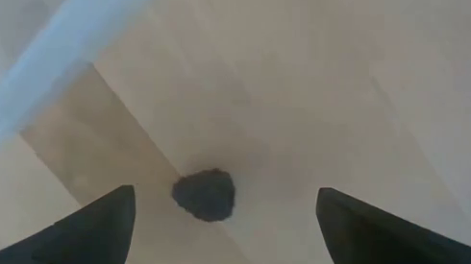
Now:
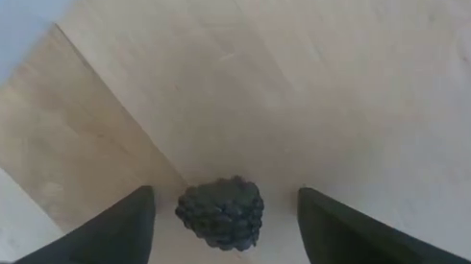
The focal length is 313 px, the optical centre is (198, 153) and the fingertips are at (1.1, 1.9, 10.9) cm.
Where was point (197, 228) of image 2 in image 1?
[187, 206]
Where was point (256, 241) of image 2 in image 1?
[230, 214]
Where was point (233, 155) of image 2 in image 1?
[212, 153]
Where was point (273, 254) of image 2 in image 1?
[242, 224]
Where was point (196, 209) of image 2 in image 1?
[187, 193]
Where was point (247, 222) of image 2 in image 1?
[225, 201]
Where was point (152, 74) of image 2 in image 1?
[156, 99]
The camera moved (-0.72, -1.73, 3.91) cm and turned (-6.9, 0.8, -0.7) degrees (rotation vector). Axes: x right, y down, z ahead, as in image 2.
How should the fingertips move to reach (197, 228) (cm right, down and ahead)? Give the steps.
Same point in image 1: (187, 206)
Lens distortion: small
Corrected for the turn = (187, 206) rotated by (6.9, -0.8, 0.7) degrees = (182, 168)
Parallax in y = 168 - 228 = -60 px
Pixels from centre = 168 - 153 = 15 px
Depth = (focal length * move down - pixels from centre * move ahead) / parallax = (313 * (-1.73) - 15 * 3.91) / (-60) = (-541.49 - 58.65) / (-60) = -600.14 / (-60) = 10.0 cm
Right of the camera = (x - centre x) * depth / focal length = (197 - 198) * 10.0 / 313 = 0.0 cm
Down from the camera = (y - centre y) * depth / focal length = (228 - 153) * 10.0 / 313 = 2.4 cm
From the fingertips = (right, down, depth) - fingertips = (0.0, 2.4, 10.0) - (1.1, 1.9, 10.9) = (-1.1, 0.5, -0.9) cm
Would the fingertips close on that exact spot? yes
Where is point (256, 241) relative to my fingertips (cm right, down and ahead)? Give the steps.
Same point in image 1: (230, 214)
Lens distortion: small
Corrected for the turn = (230, 214) rotated by (6.9, -0.8, 0.7) degrees = (225, 176)
Parallax in y = 176 - 241 = -65 px
Pixels from centre = 176 - 153 = 23 px
Depth = (focal length * move down - pixels from centre * move ahead) / parallax = (313 * (-1.73) - 23 * 3.91) / (-65) = (-541.49 - 89.93) / (-65) = -631.42 / (-65) = 9.7 cm
Right of the camera = (x - centre x) * depth / focal length = (256 - 198) * 9.7 / 313 = 1.8 cm
Down from the camera = (y - centre y) * depth / focal length = (241 - 153) * 9.7 / 313 = 2.7 cm
From the fingertips = (right, down, depth) - fingertips = (1.8, 2.7, 9.7) - (1.1, 1.9, 10.9) = (0.7, 0.8, -1.2) cm
Would the fingertips close on that exact spot? yes
